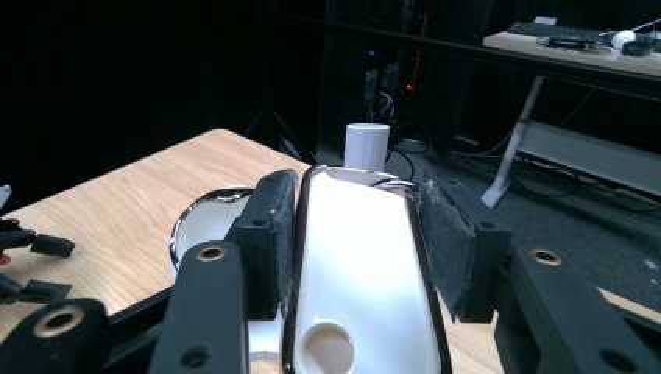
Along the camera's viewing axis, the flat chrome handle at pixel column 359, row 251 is 8.3 cm out.
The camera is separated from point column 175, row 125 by 119.2 cm.
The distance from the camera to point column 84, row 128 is 97.2 cm.
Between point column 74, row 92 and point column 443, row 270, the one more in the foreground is point column 443, row 270.
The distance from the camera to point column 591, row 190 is 171.4 cm.
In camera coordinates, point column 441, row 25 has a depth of 163.5 cm.
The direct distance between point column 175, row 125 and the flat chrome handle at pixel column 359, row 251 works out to 126.1 cm.
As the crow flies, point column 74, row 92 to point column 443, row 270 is 114.3 cm.
